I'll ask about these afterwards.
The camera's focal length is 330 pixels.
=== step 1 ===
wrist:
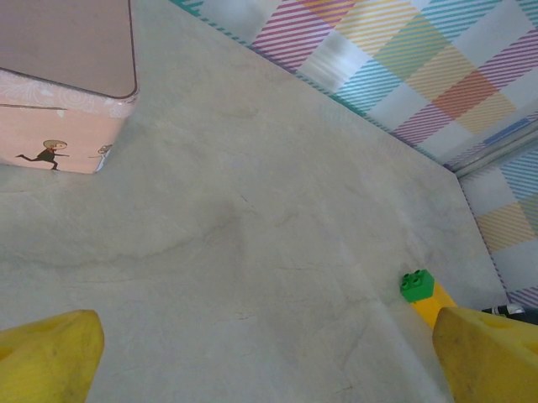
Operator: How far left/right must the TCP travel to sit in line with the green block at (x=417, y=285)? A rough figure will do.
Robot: Right: 187 mm
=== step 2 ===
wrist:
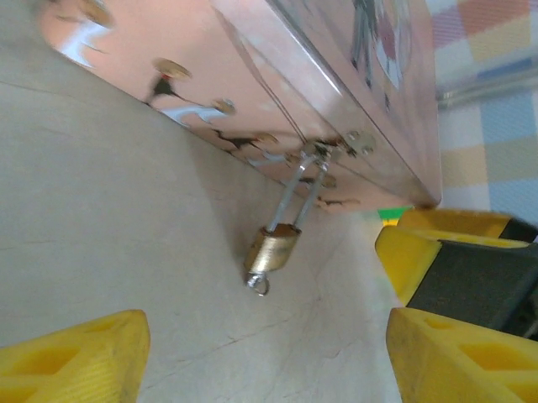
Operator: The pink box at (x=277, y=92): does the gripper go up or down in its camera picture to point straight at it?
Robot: Up
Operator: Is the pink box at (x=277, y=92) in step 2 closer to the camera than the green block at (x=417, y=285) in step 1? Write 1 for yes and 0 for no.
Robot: 1
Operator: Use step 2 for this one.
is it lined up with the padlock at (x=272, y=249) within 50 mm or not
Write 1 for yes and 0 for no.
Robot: 1
